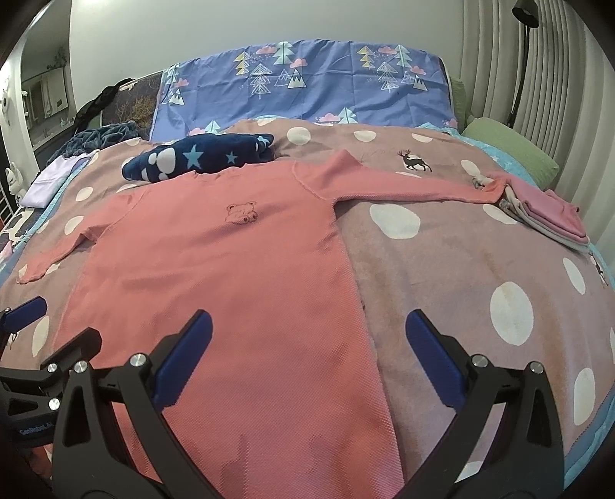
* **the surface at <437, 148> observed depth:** 59.8 centimeters.
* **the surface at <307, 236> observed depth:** 26.5 centimeters.
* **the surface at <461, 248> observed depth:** 23.5 centimeters.
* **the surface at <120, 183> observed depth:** 50.8 centimeters.
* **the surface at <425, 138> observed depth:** 64.0 centimeters.
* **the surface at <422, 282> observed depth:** 20.8 centimeters.
